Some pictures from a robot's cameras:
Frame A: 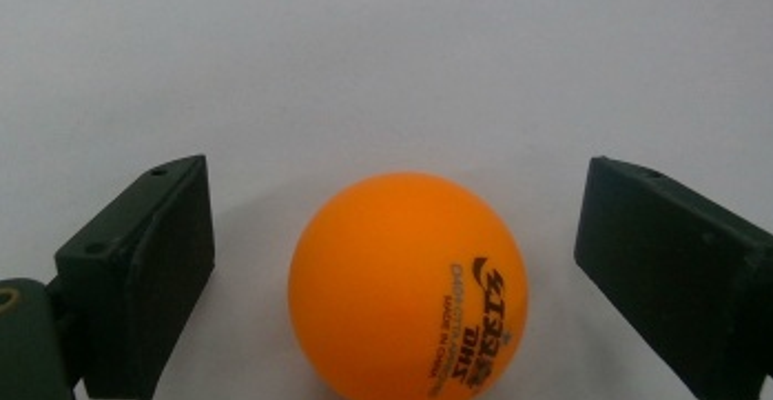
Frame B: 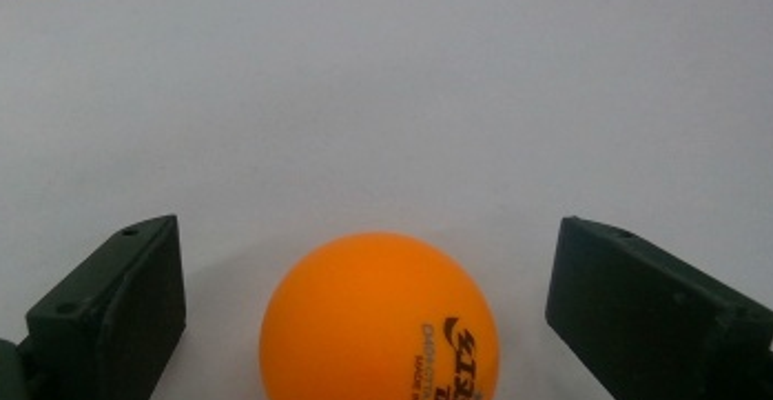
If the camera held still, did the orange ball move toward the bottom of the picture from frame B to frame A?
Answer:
No.
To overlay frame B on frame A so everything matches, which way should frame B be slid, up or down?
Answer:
Up.
